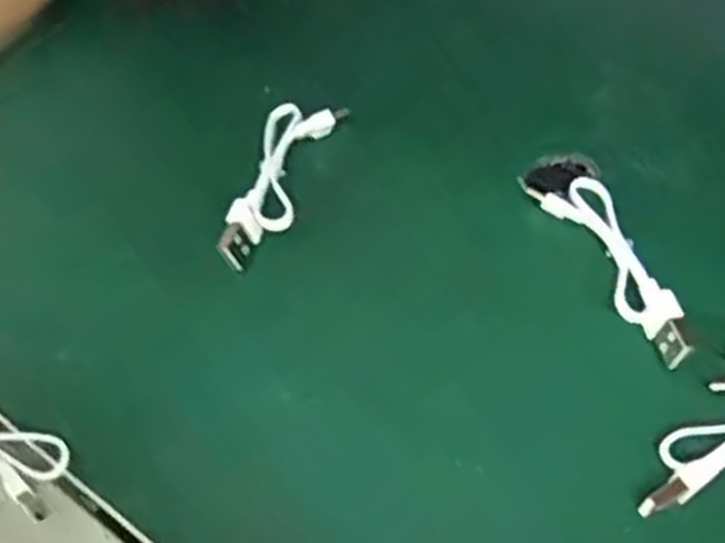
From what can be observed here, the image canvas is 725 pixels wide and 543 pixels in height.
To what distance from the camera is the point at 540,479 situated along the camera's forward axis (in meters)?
0.285

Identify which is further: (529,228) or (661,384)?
(529,228)

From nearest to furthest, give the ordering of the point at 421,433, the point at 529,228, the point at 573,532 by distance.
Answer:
the point at 573,532 < the point at 421,433 < the point at 529,228

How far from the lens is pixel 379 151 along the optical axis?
35.2cm

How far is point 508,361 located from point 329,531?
0.081 meters

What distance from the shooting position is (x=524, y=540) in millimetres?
274

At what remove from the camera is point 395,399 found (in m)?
0.309

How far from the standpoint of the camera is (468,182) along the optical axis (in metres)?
0.345

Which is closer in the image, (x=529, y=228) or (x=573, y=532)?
(x=573, y=532)

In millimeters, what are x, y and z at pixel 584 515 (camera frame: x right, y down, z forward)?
(66, 73, 276)

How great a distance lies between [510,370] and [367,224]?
7.6 cm

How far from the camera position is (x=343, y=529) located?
0.284 meters

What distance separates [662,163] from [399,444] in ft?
0.465

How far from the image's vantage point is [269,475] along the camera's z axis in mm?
294

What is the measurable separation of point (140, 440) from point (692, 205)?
8.10 inches

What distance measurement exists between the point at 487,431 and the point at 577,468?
30 millimetres

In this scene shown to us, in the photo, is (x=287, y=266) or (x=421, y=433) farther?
(x=287, y=266)

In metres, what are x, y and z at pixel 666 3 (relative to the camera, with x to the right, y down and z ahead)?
(0.128, -0.113, 0.388)

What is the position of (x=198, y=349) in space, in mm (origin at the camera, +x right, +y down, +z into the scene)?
(-56, 27, 318)

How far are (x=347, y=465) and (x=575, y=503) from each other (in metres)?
0.071

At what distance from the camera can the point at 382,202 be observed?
34.4cm

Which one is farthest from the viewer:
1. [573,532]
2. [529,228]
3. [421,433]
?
[529,228]

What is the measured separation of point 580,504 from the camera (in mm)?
278
